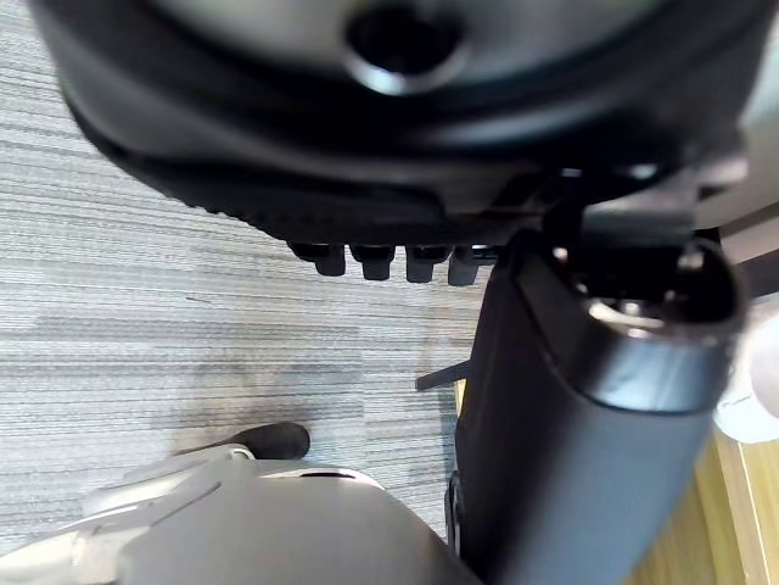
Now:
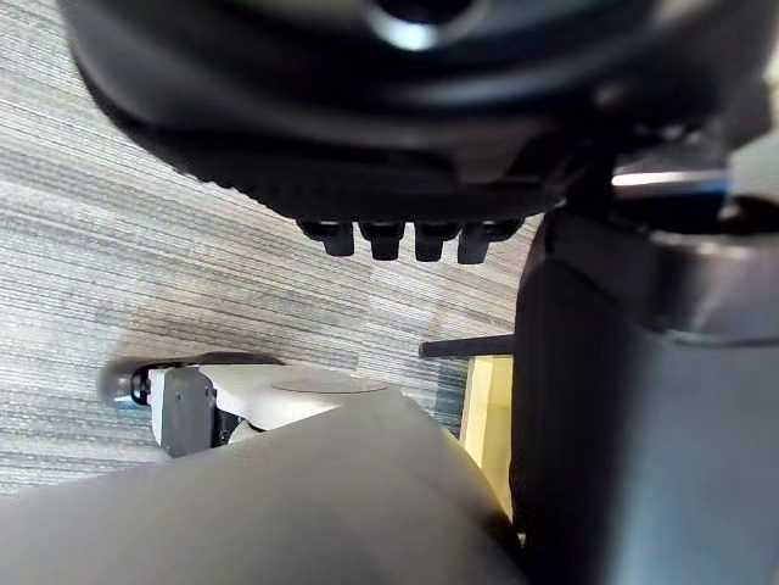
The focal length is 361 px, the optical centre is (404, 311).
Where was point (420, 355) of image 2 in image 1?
[417, 389]
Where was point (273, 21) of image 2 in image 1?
moved
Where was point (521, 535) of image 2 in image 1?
on the gripper
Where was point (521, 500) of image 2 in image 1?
on the gripper
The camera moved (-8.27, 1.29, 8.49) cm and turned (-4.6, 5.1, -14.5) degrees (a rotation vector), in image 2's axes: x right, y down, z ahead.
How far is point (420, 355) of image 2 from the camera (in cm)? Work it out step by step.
In image 1: (417, 389)
Lens distortion: small
With the camera's turn undone = (417, 389) rotated by (4.6, -5.1, 14.5) degrees = (369, 356)
Disparity in x = 369 - 420 = -51 px
Pixels from centre = 369 - 404 = -35 px
Depth = (focal length · move right - pixels from centre · move ahead) / disparity = (361 · (-8.27) - (-35) · 8.49) / (-51) = (-2985.47 - (-297.15)) / (-51) = -2688.32 / (-51) = 52.7 cm
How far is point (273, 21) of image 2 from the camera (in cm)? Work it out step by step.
In image 1: it moved, so can't triangulate
Depth ≈ 3.8 cm
